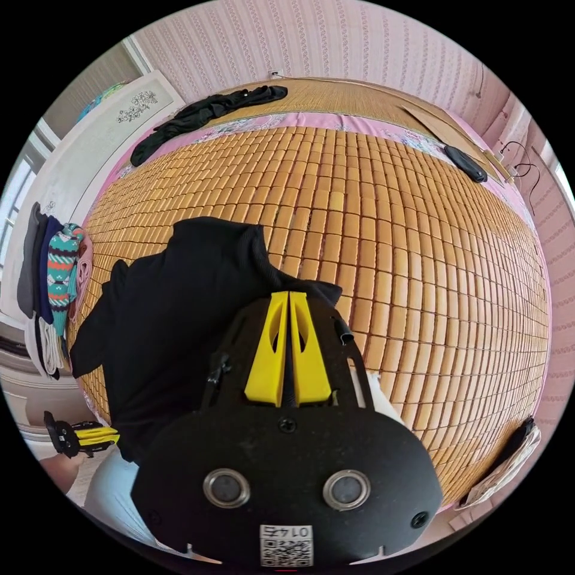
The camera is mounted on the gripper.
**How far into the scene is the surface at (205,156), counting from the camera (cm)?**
Roughly 27.3 cm.

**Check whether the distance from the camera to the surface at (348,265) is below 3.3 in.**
Nope

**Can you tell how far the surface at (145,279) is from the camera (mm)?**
Roughly 197 mm.

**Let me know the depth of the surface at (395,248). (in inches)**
Close to 6.7 in.

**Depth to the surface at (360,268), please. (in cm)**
Somewhere near 17.2 cm.

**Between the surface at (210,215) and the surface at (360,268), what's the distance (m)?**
The distance is about 0.221 m.

